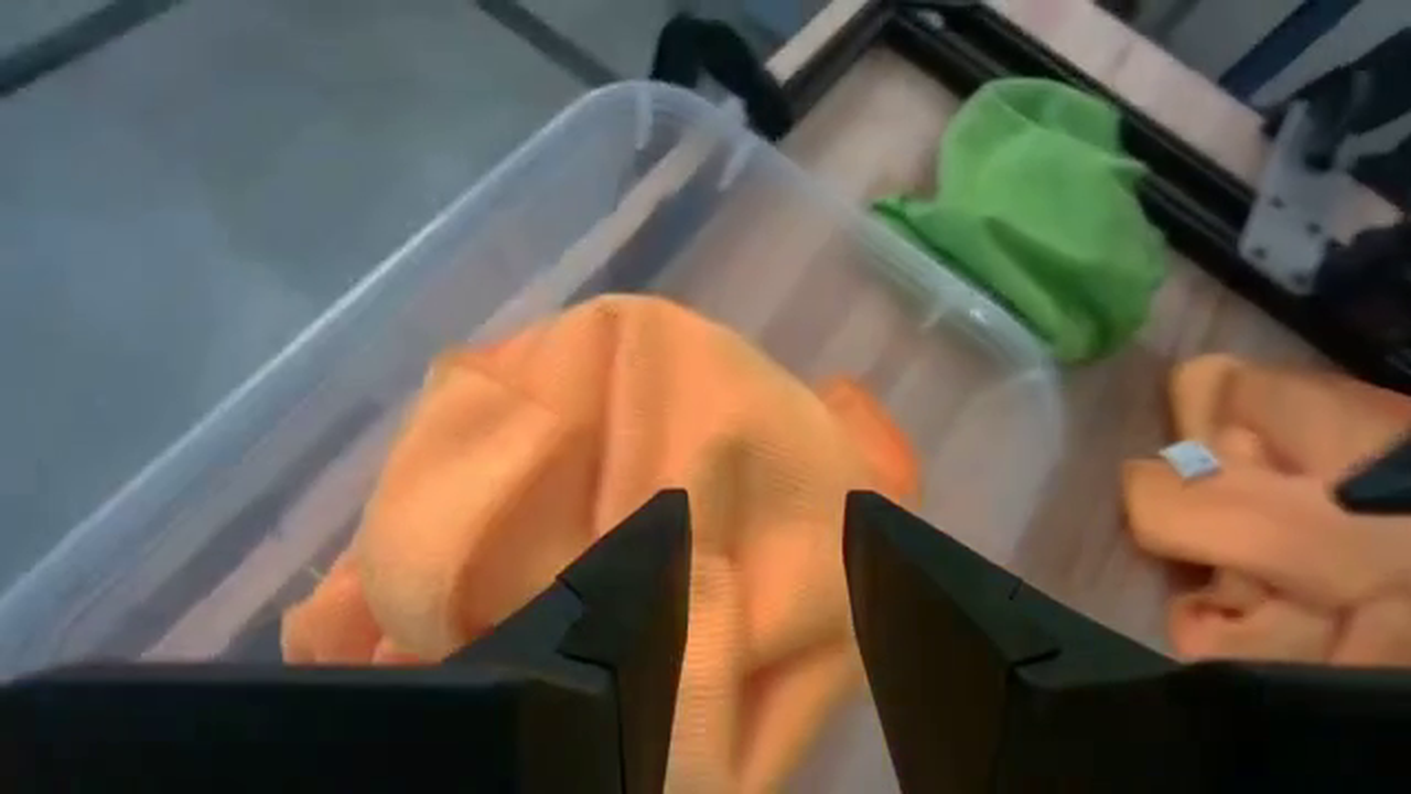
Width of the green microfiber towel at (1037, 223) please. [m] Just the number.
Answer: 0.151
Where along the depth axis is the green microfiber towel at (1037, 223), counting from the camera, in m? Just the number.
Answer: 0.385
